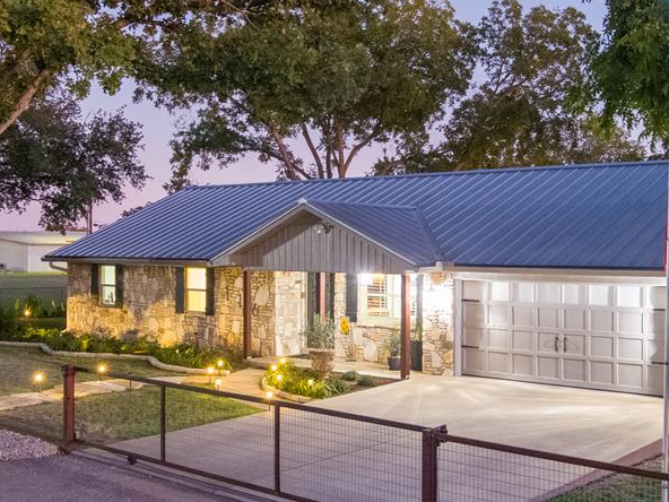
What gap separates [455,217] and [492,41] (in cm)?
2289

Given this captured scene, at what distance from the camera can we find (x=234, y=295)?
21.8m

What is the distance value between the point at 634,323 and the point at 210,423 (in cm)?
777

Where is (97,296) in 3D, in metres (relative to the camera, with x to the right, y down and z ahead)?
(-6.54, 1.26, 25.06)

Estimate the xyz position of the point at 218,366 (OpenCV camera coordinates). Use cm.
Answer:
(-249, 249, 1953)

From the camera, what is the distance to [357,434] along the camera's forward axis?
13338mm

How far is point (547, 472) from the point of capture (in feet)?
35.9

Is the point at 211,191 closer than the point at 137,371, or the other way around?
the point at 137,371

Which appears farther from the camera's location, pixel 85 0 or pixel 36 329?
pixel 36 329

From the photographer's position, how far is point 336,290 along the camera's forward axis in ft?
70.6

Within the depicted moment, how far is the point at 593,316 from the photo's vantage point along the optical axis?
16.7 meters

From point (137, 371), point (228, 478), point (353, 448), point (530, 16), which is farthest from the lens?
point (530, 16)

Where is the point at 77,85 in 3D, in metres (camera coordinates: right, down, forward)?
(-4.27, -2.75, 15.00)

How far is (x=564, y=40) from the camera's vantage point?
40714 millimetres

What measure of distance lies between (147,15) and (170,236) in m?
7.80

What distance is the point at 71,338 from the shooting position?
23.9 meters

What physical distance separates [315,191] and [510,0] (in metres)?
19.7

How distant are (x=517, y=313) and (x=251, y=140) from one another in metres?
27.6

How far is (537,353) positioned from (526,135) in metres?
26.4

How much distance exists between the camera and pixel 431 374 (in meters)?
18.7

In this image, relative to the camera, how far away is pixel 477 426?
13740mm

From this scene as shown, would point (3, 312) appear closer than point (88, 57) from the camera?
No

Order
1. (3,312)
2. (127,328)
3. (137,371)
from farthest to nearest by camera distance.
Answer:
(3,312) > (127,328) > (137,371)
